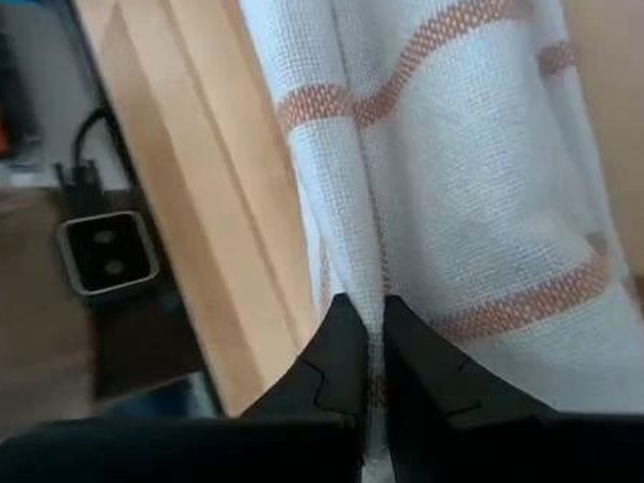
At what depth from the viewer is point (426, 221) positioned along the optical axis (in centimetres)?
11.0

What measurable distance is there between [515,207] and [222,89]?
0.137 m

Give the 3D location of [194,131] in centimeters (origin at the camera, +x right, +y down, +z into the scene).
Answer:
(-5.9, -5.1, 21.7)

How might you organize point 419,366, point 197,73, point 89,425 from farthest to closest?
point 197,73
point 419,366
point 89,425

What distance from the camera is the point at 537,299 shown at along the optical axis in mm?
96

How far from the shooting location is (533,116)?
3.87 inches

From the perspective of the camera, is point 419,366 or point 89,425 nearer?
point 89,425

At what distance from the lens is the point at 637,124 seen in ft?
0.303

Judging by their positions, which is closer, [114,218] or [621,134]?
[621,134]

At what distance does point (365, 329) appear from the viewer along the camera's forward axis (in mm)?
87

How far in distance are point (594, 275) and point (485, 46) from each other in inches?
2.13

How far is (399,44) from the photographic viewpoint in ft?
0.366

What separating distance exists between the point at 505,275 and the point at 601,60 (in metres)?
0.049

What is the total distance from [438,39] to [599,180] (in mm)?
48

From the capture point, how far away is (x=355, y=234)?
3.88 inches

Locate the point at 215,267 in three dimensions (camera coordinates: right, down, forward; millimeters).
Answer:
(-53, 13, 235)

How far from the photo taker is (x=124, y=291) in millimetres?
255

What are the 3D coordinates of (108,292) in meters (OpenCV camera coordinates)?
(-0.114, 0.028, 0.250)

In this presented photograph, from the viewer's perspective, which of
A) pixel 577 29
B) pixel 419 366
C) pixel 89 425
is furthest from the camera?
pixel 577 29

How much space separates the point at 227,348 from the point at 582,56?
0.209 metres

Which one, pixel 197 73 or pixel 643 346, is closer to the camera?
pixel 643 346

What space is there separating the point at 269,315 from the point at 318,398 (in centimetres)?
15.1

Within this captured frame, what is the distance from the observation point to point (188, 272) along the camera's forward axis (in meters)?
0.260
